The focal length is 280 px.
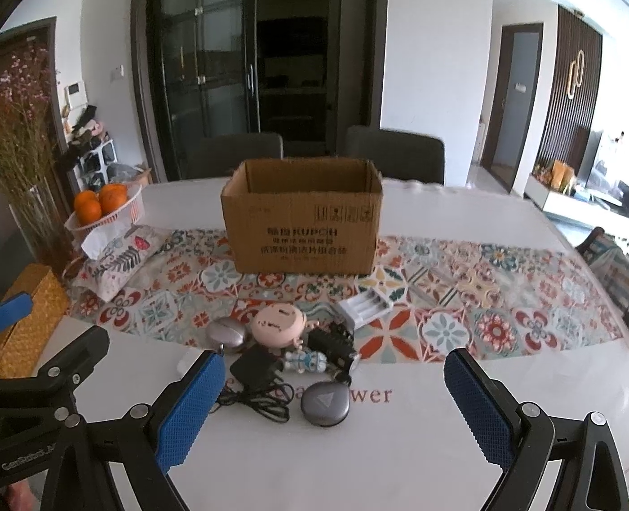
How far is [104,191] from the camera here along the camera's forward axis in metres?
0.55

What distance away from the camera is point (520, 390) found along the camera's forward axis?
26.5cm

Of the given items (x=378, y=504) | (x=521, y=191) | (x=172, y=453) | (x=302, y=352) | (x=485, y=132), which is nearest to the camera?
(x=172, y=453)

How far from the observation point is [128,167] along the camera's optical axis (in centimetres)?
154.4

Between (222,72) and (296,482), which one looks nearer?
(296,482)

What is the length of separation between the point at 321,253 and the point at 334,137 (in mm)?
1513

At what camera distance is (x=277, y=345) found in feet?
1.07

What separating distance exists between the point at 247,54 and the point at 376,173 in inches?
56.83

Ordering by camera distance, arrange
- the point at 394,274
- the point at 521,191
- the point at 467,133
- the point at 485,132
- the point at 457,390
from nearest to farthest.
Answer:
the point at 457,390, the point at 394,274, the point at 467,133, the point at 521,191, the point at 485,132

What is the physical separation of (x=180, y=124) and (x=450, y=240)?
1835 millimetres

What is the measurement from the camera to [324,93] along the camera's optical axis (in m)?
2.97

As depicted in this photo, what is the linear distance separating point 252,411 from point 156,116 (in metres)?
1.98

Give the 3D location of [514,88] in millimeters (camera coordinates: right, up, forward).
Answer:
(2574, 2301, 2451)

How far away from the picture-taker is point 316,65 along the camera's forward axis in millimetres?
2881

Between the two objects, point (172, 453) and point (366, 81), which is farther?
point (366, 81)

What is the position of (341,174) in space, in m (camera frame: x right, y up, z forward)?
(0.047, 0.147, 0.483)

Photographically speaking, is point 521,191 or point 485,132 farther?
point 485,132

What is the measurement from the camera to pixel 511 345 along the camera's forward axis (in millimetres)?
324

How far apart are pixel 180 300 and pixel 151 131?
1.72 metres

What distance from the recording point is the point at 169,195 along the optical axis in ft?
2.49

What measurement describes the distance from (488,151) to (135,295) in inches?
158.61

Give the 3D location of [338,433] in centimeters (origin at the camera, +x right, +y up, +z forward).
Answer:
(2.4, -19.4, 25.9)

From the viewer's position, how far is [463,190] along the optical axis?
2.434ft
